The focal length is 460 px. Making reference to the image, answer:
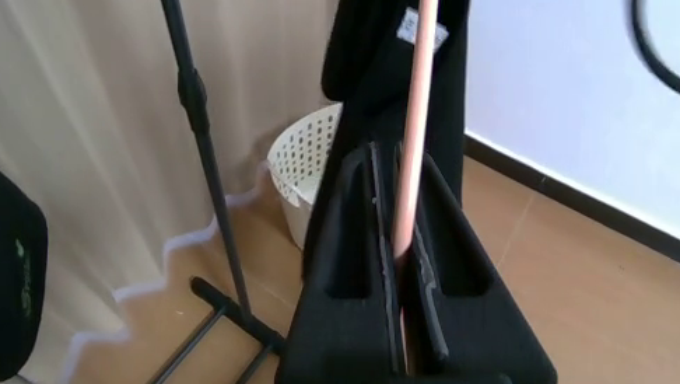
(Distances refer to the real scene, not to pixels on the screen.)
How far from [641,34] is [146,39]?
114.3 cm

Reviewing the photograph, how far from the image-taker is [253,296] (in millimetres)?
1323

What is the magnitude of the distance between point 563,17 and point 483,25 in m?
0.230

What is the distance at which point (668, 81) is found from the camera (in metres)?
1.112

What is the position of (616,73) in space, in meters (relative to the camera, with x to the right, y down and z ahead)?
(0.740, -0.317, 1.182)

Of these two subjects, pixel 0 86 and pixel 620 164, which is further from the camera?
pixel 620 164

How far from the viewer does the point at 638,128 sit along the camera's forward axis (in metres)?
1.234

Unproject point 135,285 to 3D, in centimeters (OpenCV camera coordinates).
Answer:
(-57.5, 26.1, 129.2)

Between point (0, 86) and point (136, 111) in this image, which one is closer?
point (0, 86)

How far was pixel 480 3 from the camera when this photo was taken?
4.247 ft

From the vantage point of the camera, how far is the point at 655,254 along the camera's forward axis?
141.2 cm

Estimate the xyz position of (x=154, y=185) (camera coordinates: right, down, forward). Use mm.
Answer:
(-465, -16, 1151)

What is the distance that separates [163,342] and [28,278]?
714 mm

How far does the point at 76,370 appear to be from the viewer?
1.176 meters

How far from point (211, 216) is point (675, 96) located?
52.39 inches

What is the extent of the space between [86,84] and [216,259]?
0.694 m

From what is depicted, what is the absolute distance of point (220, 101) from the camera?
1180mm

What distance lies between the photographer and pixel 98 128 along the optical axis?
2.972 feet

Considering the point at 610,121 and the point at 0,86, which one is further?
the point at 610,121

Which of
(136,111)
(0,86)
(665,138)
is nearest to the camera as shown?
(0,86)

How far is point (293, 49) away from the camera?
1333 mm

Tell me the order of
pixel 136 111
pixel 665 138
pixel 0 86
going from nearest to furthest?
pixel 0 86, pixel 136 111, pixel 665 138

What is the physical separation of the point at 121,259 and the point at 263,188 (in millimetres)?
526
